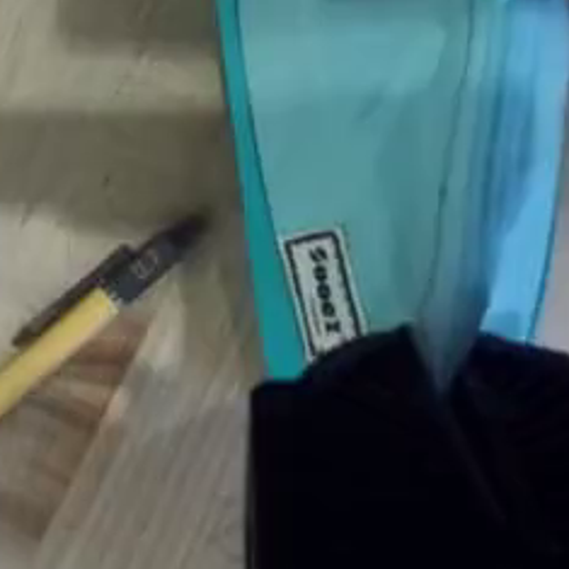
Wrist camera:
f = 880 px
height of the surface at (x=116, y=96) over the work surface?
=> 0.0 inches
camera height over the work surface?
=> 10.5 inches
